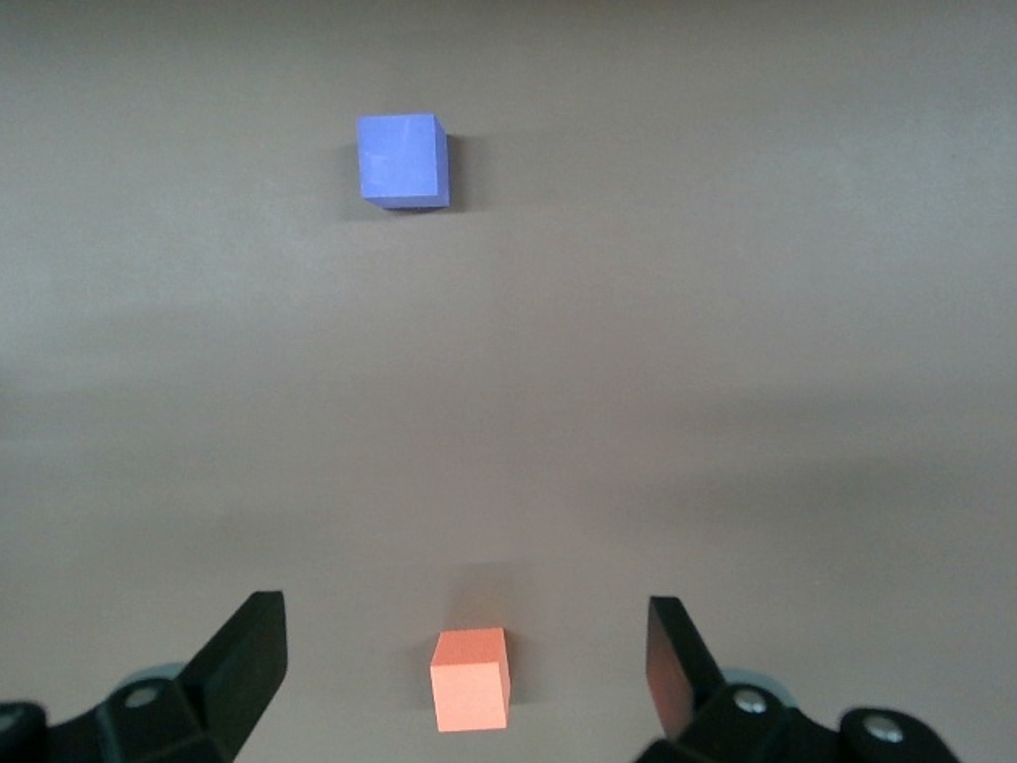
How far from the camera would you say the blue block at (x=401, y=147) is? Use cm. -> 46 centimetres
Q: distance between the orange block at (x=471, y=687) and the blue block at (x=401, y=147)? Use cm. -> 45 centimetres
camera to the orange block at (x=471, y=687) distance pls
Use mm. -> 525 millimetres
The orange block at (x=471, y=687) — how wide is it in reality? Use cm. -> 7 centimetres
